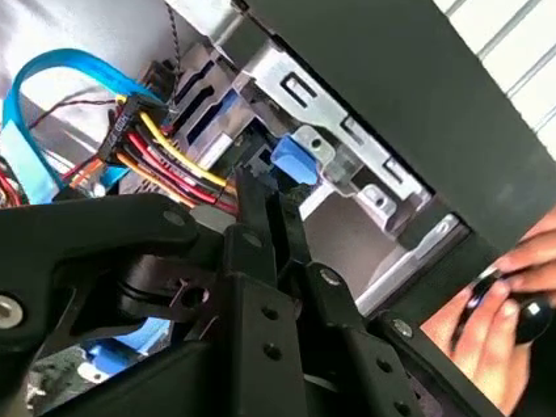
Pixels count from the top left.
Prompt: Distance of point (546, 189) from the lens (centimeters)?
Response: 19.5 cm.

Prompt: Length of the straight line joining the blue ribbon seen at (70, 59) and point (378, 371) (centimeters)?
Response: Close to 14.5 cm.

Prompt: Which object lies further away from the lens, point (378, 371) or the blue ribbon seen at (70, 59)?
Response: Looks like the blue ribbon seen at (70, 59).

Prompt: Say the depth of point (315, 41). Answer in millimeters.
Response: It's 148 mm away.

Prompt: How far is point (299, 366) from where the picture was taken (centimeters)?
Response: The depth is 8.2 cm.

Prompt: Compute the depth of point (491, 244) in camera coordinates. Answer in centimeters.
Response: I'd estimate 20.0 cm.

